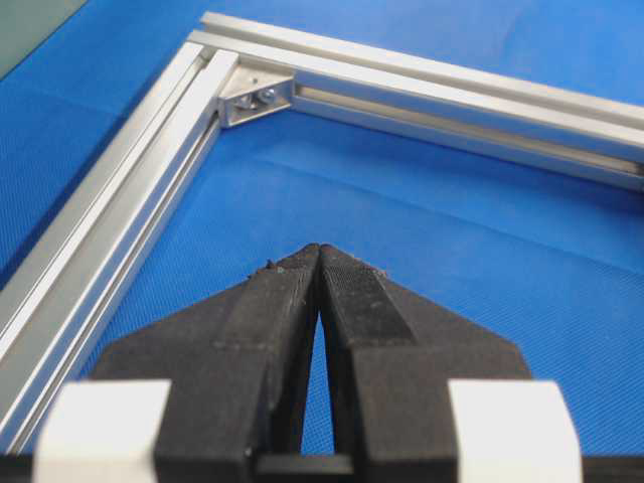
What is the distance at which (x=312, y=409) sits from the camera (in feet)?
0.76

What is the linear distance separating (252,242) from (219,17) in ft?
0.47

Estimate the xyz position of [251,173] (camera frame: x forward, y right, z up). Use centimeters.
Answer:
(31.0, -2.9, 3.1)

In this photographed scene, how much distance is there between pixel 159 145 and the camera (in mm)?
285

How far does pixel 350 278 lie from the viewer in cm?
11.4

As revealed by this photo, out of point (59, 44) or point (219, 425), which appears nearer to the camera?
point (219, 425)

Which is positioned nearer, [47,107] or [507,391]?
[507,391]

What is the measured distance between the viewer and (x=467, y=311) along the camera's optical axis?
266 mm

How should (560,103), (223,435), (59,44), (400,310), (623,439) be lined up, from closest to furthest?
(223,435) < (400,310) < (623,439) < (560,103) < (59,44)

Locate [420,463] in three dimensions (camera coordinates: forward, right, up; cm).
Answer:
(6.0, 1.0, -2.1)

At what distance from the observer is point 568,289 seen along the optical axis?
275 mm

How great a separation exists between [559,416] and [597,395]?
0.666ft

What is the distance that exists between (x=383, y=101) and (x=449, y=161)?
0.04m

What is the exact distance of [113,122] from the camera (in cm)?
32.9

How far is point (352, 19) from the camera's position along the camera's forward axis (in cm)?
40.2

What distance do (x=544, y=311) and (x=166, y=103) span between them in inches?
7.73

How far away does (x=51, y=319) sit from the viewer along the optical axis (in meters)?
0.22

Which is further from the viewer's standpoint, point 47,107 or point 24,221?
point 47,107

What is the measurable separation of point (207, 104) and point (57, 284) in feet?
0.38

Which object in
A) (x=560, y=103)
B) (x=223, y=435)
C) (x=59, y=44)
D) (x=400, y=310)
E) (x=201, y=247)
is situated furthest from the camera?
(x=59, y=44)

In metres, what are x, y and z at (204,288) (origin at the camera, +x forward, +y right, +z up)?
(0.265, -0.044, -0.021)

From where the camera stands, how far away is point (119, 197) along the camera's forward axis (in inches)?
10.33

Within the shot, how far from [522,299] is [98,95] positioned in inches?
9.39
